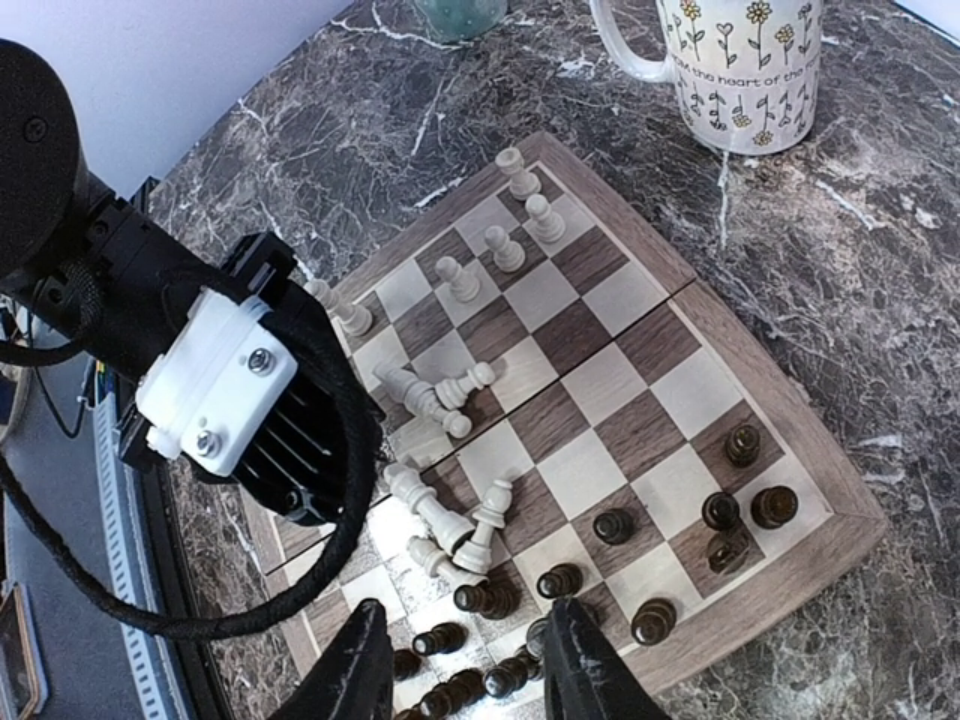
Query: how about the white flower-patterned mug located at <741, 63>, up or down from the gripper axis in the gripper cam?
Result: up
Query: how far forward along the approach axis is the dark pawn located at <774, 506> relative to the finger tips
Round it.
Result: ~2 inches
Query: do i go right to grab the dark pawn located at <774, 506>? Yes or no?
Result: yes
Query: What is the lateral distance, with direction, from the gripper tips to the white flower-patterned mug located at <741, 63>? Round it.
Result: right by 5 inches
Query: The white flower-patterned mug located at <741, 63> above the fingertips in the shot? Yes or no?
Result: yes
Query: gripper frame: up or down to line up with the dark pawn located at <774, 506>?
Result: down
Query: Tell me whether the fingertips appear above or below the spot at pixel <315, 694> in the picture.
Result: above
